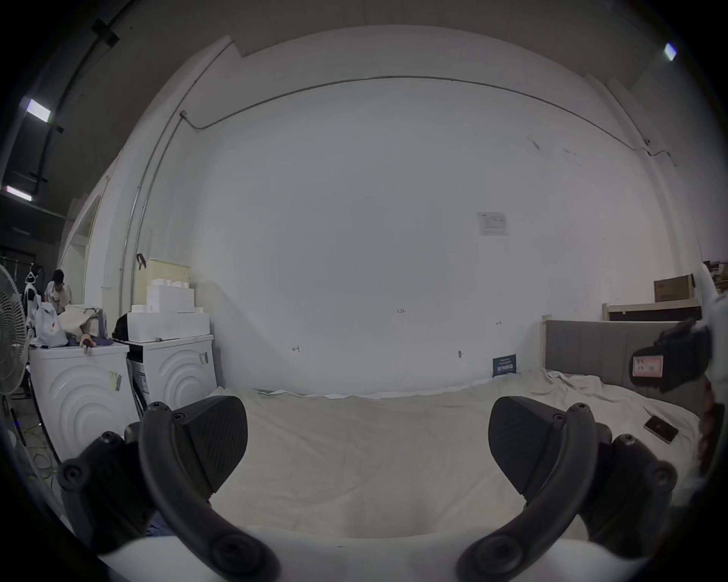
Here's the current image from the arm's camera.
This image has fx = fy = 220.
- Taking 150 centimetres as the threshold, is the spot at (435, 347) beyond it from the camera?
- no
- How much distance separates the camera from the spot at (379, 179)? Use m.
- The spot at (379, 179) is at a depth of 1.289 metres.
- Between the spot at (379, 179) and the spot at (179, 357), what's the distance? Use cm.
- The distance from the spot at (379, 179) to the spot at (179, 357) is 161.9 centimetres.
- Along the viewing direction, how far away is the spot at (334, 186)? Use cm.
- Looking through the camera, the spot at (334, 186) is about 131.4 centimetres away.
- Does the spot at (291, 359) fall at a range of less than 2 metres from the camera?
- yes
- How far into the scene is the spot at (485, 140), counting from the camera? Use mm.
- The spot at (485, 140) sits 1250 millimetres from the camera.
